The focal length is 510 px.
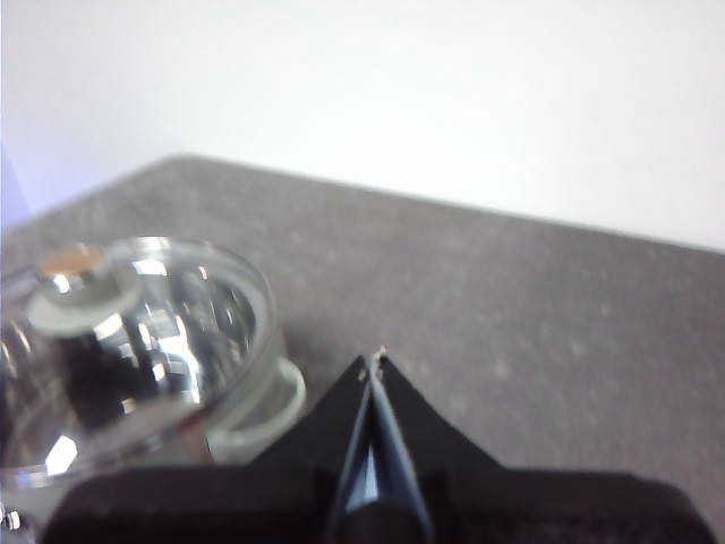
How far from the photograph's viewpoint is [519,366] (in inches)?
19.98

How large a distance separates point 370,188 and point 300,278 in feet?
0.955

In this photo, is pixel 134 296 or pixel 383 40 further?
pixel 383 40

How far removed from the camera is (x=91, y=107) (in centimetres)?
110.2

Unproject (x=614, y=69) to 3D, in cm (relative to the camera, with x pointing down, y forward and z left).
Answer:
(-24.8, 63.4, -30.0)

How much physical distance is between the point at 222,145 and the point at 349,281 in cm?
51.5

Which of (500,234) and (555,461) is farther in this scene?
(500,234)

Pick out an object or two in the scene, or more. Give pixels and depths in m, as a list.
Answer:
- steamer (245, 425): 0.324 m

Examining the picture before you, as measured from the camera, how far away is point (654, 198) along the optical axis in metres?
0.686

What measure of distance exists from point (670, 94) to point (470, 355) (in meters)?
0.407

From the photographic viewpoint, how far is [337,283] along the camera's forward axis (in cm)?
64.1

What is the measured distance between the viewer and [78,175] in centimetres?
124.2

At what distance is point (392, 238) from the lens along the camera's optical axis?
0.735 meters

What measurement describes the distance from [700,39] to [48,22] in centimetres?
115.0

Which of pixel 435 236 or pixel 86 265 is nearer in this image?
pixel 86 265

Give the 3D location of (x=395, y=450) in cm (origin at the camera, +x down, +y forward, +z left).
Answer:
(3.2, 9.0, -0.4)

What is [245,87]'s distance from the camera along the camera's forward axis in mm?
914

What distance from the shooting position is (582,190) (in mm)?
725
